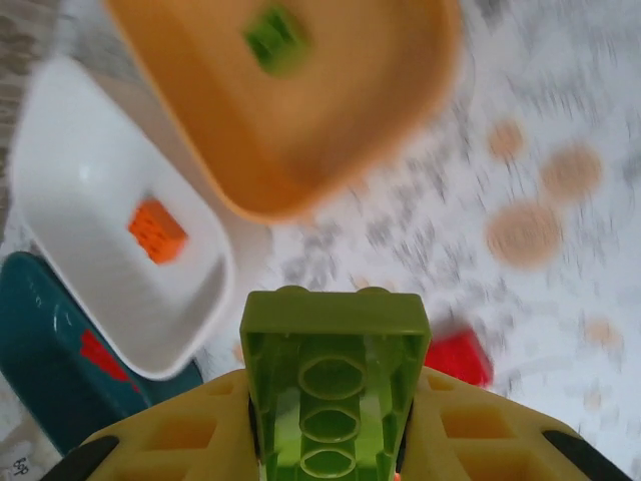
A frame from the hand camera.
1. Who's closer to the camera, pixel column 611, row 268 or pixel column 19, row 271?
That would be pixel column 611, row 268.
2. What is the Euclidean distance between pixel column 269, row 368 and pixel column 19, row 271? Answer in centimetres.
Looks like 42.6 centimeters.
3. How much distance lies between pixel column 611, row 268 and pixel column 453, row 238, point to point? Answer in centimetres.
About 8.4 centimeters apart.
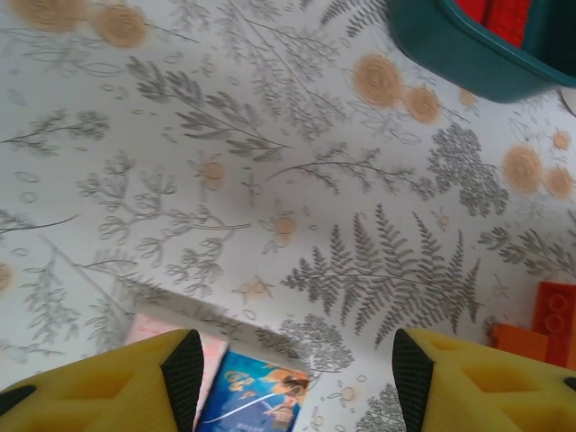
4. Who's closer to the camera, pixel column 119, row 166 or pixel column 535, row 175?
That would be pixel column 119, row 166.
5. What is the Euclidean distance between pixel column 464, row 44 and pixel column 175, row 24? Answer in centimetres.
Looks like 18.6 centimeters.
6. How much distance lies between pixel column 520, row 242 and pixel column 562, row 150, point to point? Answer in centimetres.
About 9.6 centimeters apart.
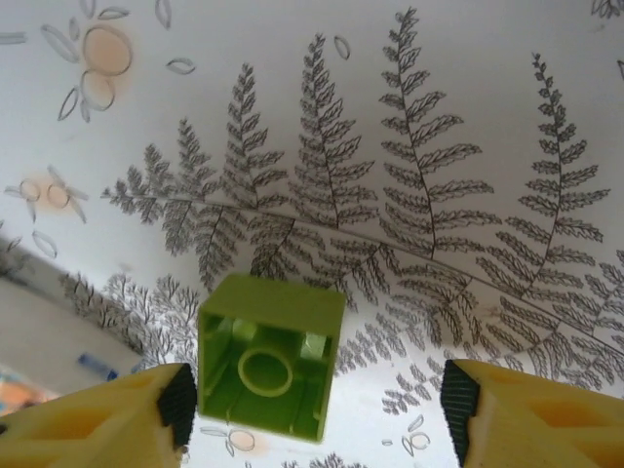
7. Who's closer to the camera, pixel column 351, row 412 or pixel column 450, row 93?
That would be pixel column 450, row 93.
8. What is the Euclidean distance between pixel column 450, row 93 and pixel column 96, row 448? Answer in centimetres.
Looks like 9.3 centimeters.
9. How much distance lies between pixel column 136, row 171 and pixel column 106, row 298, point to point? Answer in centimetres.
About 4.3 centimeters apart.
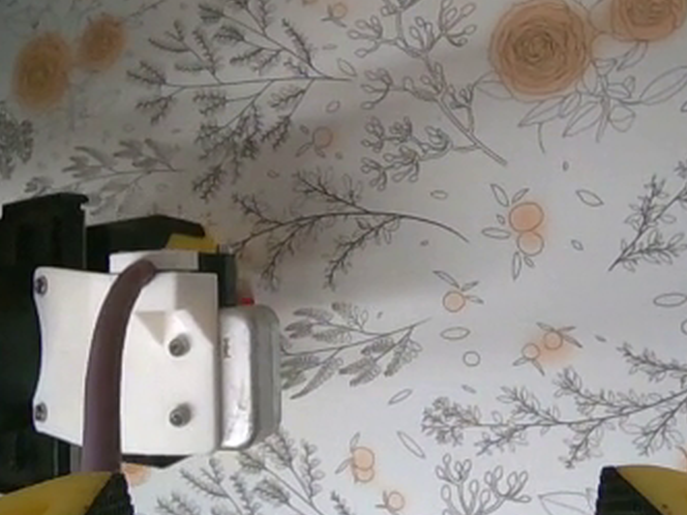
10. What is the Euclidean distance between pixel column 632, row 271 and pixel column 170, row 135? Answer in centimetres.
Looks like 21.5 centimeters.
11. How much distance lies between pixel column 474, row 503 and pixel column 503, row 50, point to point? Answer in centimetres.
About 17.2 centimeters apart.
